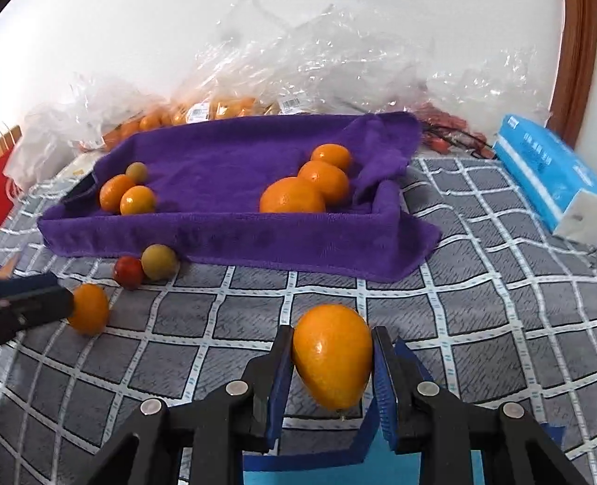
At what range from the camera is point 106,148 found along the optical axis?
424 mm

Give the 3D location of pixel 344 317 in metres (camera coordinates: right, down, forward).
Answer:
(0.017, 0.028, 0.105)

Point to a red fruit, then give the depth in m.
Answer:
[128,271], 0.173 m

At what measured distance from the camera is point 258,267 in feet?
0.613

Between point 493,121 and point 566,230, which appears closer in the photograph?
point 566,230

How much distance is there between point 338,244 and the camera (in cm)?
16.7

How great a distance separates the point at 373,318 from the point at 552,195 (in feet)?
0.668

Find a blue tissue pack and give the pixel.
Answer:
(556,177)

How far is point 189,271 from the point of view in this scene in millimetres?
191

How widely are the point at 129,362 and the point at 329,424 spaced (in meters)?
0.115

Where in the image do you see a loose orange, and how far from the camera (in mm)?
(88,308), 143 mm

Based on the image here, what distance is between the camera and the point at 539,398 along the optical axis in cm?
8.3

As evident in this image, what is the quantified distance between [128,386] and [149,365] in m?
0.018

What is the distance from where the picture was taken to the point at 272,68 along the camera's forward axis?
38.7cm

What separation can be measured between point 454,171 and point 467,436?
0.910 feet

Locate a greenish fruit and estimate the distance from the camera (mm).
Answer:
(159, 261), 178 mm

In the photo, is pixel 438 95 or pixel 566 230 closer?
pixel 566 230

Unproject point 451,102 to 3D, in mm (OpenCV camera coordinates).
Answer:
(221, -216, 351)

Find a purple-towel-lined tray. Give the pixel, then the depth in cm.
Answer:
(243, 243), 17.8 cm

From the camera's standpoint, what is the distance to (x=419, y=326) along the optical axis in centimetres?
13.9

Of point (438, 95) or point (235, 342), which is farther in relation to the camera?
point (438, 95)

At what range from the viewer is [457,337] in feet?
0.422
